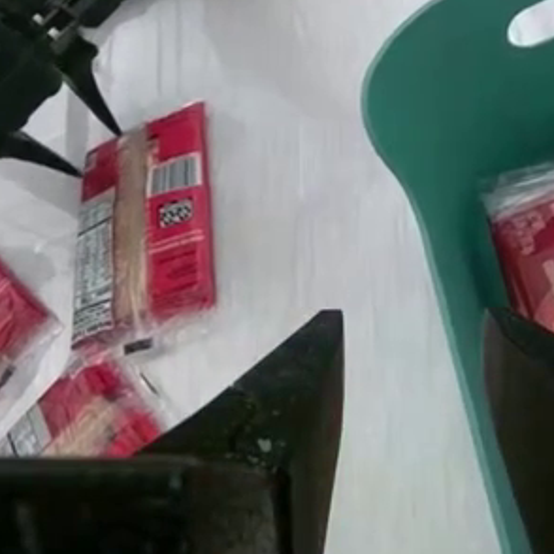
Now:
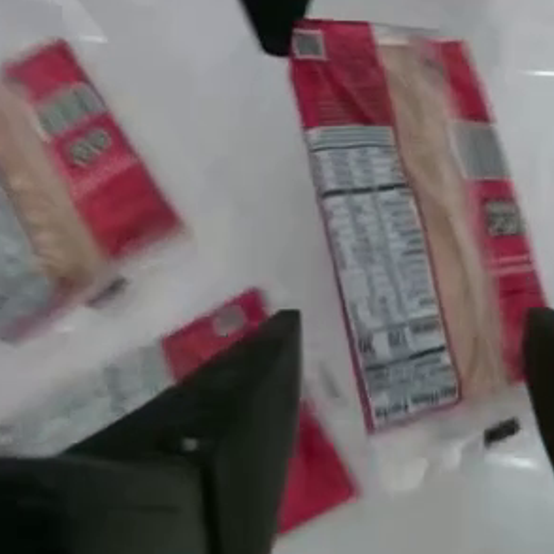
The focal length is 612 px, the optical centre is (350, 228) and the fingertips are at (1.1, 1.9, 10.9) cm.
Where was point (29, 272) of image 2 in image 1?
out of view
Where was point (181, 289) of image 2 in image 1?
[51, 359]
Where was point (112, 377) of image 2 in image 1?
[9, 438]
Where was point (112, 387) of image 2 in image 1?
[12, 443]
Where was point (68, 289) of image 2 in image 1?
out of view
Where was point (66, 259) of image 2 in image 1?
out of view
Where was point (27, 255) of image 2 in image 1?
out of view
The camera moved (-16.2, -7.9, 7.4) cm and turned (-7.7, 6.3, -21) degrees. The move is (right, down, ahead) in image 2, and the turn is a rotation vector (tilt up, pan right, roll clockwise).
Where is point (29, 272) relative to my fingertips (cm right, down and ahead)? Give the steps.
Same point in image 1: out of view, so can't triangulate
Estimated depth ≈ 30.7 cm
Right of the camera ≈ -16.3 cm
Down from the camera ≈ 2.2 cm
From the fingertips = (right, down, depth) − fingertips = (-16.3, 2.2, 30.7) − (1.1, 1.9, 10.9) = (-17.4, 0.3, 19.8) cm
Between the fingers? no
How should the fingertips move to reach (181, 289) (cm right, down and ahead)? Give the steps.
Same point in image 1: (51, 359)
Lens distortion: small
Without the rotation = (51, 359) rotated by (7.7, -6.3, 21) degrees = (-48, 148)
Shift in x = -48 − 181 = -229 px
Pixels from centre = -48 − 350 = -398 px
Depth = (focal length × move right − pixels from centre × move ahead) / shift = (612 × (-16.2) − (-398) × 7.4) / (-229) = (-9914.4 − (-2945.2)) / (-229) = -6969.2 / (-229) = 30.4 cm
Right of the camera = (x − centre x) × depth / focal length = (181 − 350) × 30.4 / 612 = -8.4 cm
Down from the camera = (y − centre y) × depth / focal length = (289 − 228) × 30.4 / 612 = 3.0 cm
From the fingertips = (right, down, depth) − fingertips = (-8.4, 3.0, 30.4) − (1.1, 1.9, 10.9) = (-9.5, 1.1, 19.5) cm
Between the fingers? no
